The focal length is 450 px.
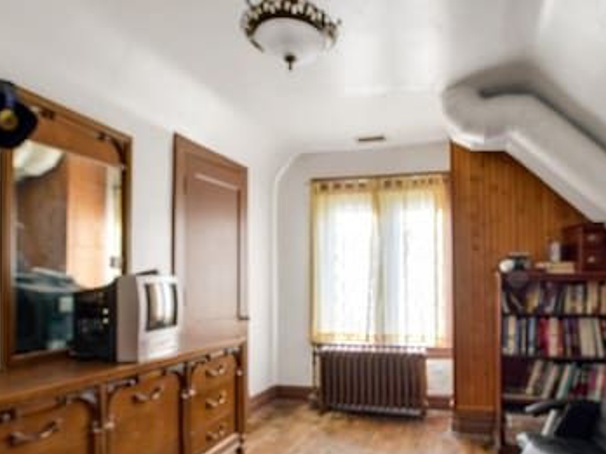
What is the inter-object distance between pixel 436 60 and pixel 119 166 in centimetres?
198

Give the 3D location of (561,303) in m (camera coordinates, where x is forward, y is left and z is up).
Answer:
(2.88, -1.85, -0.55)

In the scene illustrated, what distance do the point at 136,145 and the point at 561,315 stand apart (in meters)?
3.06

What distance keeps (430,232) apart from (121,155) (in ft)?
8.34

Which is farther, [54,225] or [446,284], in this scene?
[446,284]

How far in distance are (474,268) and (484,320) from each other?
43 cm

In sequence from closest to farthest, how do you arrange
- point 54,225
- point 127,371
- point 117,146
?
1. point 127,371
2. point 54,225
3. point 117,146

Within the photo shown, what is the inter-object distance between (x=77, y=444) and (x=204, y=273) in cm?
182

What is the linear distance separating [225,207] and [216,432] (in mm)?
1850

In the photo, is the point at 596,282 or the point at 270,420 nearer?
the point at 596,282

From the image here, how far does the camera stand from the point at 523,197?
335 cm

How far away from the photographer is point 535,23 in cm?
220

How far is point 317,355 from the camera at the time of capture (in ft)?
13.7

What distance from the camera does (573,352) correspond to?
279cm

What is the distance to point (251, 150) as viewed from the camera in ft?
13.8

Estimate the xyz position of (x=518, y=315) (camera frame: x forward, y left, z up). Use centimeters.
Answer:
(296, -156, -64)

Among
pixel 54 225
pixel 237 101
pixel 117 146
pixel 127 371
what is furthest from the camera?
pixel 237 101

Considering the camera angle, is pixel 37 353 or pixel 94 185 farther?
pixel 94 185

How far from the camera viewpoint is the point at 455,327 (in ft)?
11.0

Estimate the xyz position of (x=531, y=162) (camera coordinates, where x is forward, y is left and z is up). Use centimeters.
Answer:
(310, -169, 47)

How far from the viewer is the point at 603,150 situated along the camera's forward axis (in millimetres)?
2588

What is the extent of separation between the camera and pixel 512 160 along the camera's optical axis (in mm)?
3402

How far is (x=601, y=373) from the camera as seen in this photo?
8.83 ft
